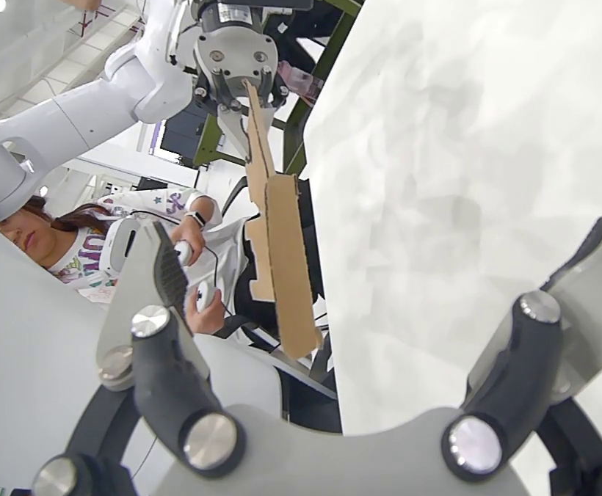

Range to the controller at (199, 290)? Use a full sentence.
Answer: Judging by eye, the controller at (199, 290) is 96.5 cm from the camera.
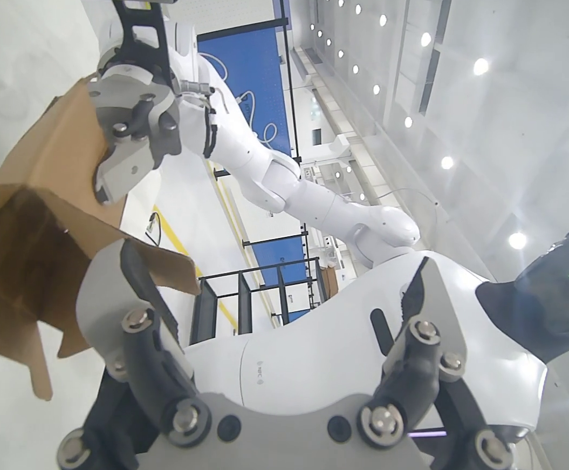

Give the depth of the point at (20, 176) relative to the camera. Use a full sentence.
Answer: The picture puts the point at (20, 176) at a depth of 9.1 cm.
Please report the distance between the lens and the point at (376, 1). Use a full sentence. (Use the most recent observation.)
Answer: Seen from the camera, the point at (376, 1) lies at a depth of 452.3 cm.
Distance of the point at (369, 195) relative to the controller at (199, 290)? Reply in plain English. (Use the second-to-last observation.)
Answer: Straight-line distance, the controller at (199, 290) to the point at (369, 195): 64.2 cm.
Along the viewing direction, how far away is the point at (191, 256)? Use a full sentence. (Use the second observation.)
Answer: From where the picture was taken, the point at (191, 256) is about 224.0 cm away.
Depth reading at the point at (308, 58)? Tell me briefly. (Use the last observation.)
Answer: The depth of the point at (308, 58) is 639.2 cm.
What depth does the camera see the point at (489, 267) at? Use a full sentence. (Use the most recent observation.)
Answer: The estimated depth of the point at (489, 267) from the camera is 367.4 cm.
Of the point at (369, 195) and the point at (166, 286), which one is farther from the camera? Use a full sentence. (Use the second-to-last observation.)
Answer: Between the point at (166, 286) and the point at (369, 195), the greater distance from the camera belongs to the point at (369, 195).
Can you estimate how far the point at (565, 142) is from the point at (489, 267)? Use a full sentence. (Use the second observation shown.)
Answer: distance from the point at (489, 267) to the point at (565, 142) is roughly 188.5 cm
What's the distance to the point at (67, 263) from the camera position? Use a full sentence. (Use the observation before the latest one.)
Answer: The picture puts the point at (67, 263) at a depth of 92.9 cm.
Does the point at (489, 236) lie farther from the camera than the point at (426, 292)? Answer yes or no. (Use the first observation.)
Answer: no
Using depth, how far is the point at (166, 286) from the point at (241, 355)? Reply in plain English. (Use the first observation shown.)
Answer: Straight-line distance, the point at (166, 286) to the point at (241, 355): 53.0 cm.
